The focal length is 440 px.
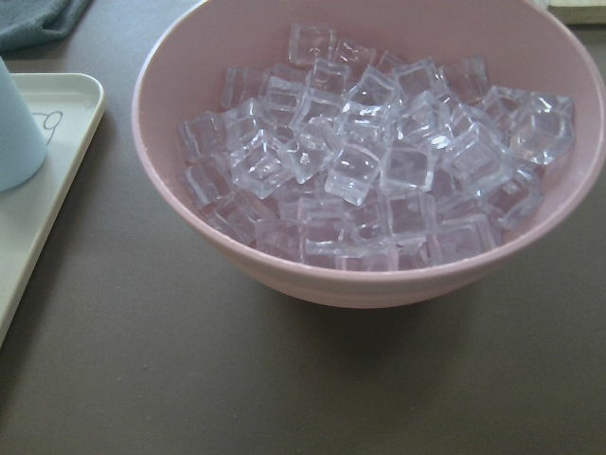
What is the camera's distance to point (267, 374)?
0.22m

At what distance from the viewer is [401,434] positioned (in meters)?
0.20

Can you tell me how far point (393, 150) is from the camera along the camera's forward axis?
0.668ft

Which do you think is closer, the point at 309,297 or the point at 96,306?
the point at 309,297

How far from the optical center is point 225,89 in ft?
0.81

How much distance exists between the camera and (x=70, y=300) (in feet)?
0.81

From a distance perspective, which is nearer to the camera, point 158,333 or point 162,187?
point 162,187

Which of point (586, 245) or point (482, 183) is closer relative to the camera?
point (482, 183)

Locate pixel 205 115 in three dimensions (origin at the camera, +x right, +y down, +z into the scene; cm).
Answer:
(-4.9, -5.8, 22.3)

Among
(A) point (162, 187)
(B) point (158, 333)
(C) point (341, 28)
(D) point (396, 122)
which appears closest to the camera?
(A) point (162, 187)

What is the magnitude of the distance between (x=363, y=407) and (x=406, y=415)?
21 millimetres

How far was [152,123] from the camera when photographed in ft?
0.64

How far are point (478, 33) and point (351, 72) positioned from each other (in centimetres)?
7.1

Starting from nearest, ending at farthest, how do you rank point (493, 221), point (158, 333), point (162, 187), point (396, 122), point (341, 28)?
point (162, 187) < point (493, 221) < point (396, 122) < point (158, 333) < point (341, 28)

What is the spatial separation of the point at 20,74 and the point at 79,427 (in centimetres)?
27.9

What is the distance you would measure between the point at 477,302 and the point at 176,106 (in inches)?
7.33

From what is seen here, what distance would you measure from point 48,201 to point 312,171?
18.4 centimetres

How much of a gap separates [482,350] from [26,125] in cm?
30.2

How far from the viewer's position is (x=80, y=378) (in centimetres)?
22.4

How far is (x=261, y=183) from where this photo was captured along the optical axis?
209 millimetres

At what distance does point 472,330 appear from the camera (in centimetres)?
22.8

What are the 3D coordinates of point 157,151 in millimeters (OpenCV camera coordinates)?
(-63, -34, 189)

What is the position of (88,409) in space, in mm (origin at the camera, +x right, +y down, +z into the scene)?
(-106, 88, 216)
